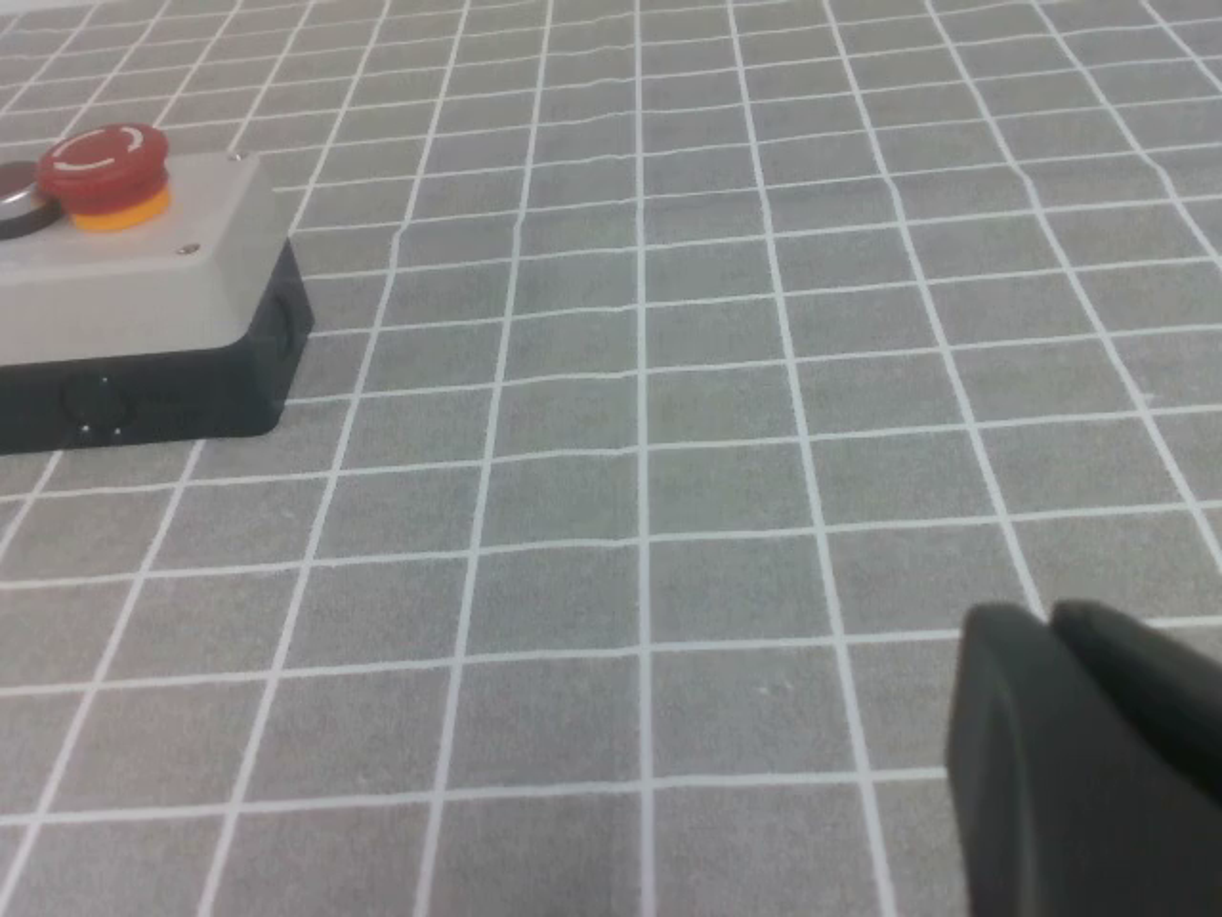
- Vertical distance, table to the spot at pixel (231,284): 5.0 cm
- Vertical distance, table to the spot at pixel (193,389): 2.0 cm
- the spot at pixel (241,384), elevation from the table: 2.0 cm
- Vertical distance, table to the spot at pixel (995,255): 0.0 cm
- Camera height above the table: 22.6 cm
